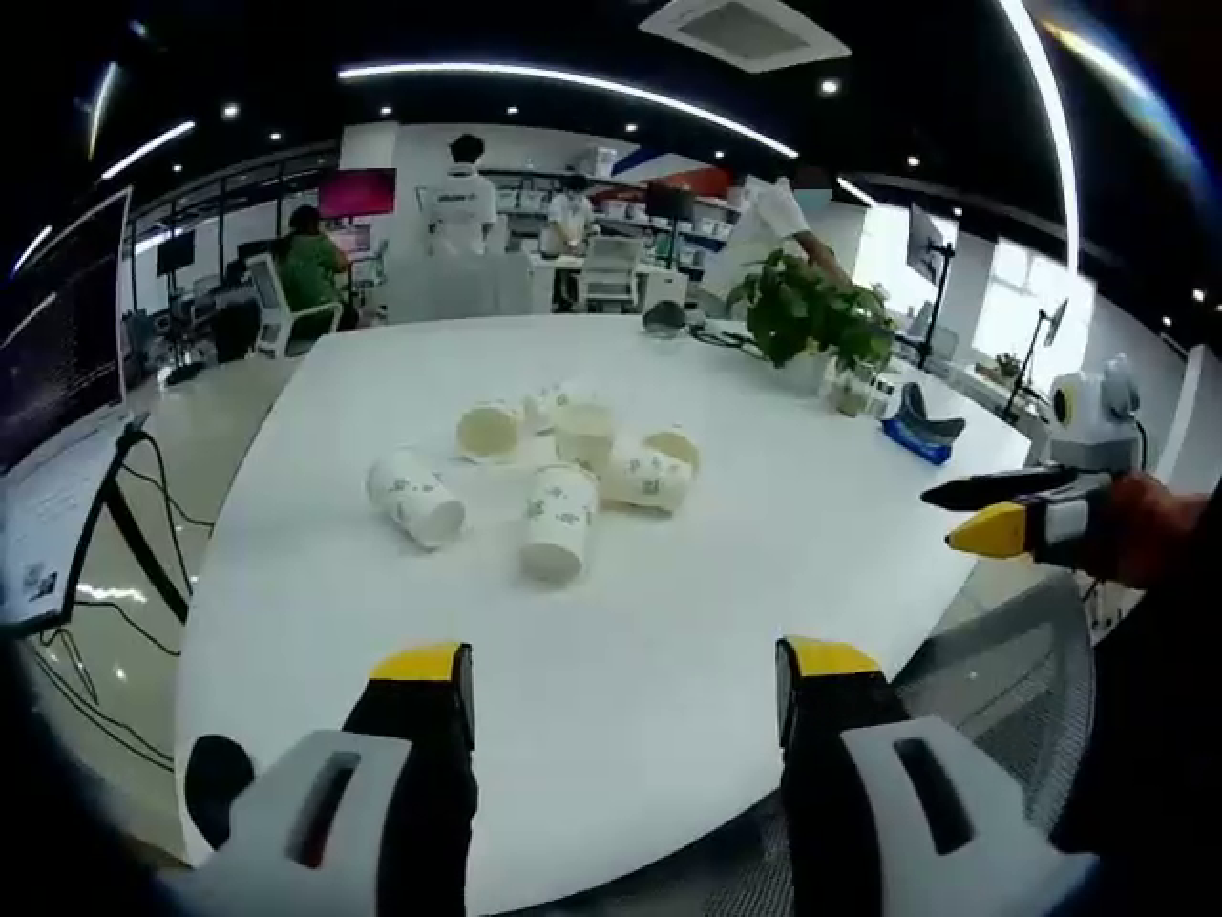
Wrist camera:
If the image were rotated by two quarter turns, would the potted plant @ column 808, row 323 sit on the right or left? Left
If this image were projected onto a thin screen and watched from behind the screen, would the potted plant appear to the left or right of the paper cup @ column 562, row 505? Left
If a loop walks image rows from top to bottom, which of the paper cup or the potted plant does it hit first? The potted plant
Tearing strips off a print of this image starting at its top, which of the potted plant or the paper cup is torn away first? The potted plant
